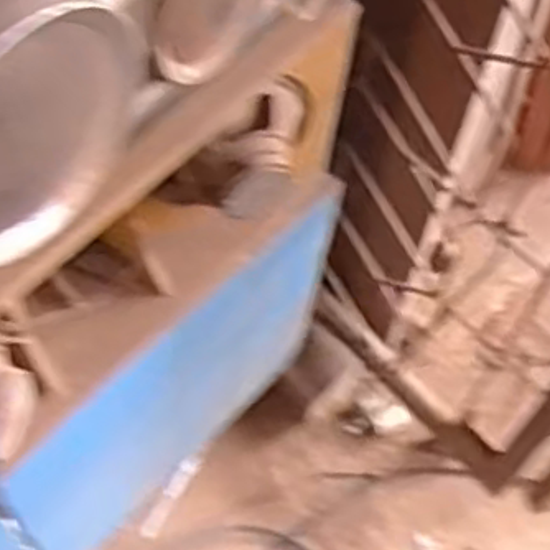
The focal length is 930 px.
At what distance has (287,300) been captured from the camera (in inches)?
56.22

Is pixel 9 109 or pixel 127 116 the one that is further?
pixel 127 116

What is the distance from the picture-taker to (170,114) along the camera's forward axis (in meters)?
0.83

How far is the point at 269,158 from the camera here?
99.9cm

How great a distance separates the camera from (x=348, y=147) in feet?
4.45

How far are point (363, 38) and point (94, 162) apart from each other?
0.58 meters

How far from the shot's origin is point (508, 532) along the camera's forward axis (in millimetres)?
1629

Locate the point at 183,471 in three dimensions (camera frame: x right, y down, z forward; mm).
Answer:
(-150, 314, 1537)

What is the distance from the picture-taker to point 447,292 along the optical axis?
1.39 meters

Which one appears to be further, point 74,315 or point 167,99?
point 74,315

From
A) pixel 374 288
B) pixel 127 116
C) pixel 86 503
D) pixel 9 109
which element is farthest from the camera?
pixel 374 288

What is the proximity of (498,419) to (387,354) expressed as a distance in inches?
8.92

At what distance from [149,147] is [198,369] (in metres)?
0.58

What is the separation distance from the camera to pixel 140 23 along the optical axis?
708mm

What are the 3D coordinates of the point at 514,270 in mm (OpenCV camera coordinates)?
(466, -13, 1895)

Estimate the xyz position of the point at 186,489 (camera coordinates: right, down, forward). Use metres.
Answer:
(-0.146, 0.347, 1.557)

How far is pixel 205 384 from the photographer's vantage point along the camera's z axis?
140.0cm

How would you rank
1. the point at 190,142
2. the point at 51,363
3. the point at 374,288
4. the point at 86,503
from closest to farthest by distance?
the point at 190,142 < the point at 51,363 < the point at 86,503 < the point at 374,288

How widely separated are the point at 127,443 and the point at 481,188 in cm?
107.9

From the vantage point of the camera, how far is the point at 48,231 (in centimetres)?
76.1

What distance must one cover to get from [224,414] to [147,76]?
34.29 inches

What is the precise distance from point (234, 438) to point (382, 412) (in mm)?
262

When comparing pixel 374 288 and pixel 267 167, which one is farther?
pixel 374 288
